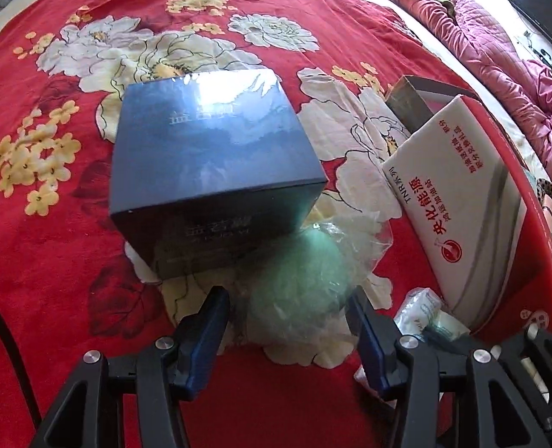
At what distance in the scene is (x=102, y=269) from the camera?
0.112 m

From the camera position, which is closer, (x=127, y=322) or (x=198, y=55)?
(x=127, y=322)

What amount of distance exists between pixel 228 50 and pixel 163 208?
0.205 metres

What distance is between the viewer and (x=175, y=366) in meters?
0.072

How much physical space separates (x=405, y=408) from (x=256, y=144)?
3.73 inches

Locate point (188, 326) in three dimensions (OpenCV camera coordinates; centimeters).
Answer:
(-3.3, 3.8, 8.9)

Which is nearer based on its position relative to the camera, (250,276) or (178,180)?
(178,180)

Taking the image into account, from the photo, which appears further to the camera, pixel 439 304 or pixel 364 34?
pixel 364 34

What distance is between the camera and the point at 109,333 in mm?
100

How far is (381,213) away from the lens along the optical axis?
6.47 inches

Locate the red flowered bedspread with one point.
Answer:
[49,250]

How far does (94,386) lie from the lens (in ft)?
0.171

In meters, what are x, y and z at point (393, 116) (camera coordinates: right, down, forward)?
(0.115, -0.107, 0.225)

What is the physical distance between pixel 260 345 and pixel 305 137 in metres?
0.097

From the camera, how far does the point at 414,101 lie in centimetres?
21.0

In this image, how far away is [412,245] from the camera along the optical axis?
6.42 inches

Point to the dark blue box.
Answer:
[211,165]

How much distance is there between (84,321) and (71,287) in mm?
19

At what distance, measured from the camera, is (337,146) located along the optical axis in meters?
0.179
